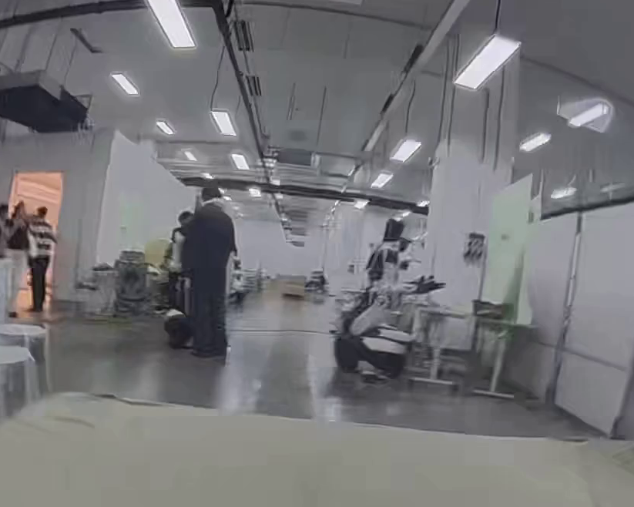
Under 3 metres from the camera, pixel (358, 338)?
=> no
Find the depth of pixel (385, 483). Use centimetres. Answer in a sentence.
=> The distance between the lens and pixel (385, 483) is 81.2 centimetres.
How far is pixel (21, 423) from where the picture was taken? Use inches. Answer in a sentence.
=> The z-distance from the camera to pixel (21, 423) is 34.3 inches.
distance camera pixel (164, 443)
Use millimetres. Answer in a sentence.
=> Pixel (164, 443) is at a depth of 897 millimetres.
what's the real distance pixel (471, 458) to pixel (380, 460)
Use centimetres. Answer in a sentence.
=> Taking depth into account, pixel (471, 458) and pixel (380, 460) are 28.5 centimetres apart.
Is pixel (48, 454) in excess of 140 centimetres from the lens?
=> no
